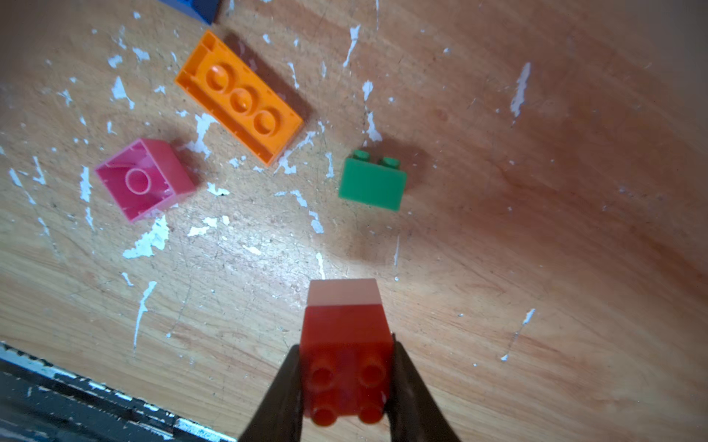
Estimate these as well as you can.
real length of the green brick at <372, 183> (m)? Round it. Digits only.
=> 0.03
Quick check: how far is the magenta brick at <146, 180> from the green brick at <372, 183> (m)? Round it. Digits only.
=> 0.13
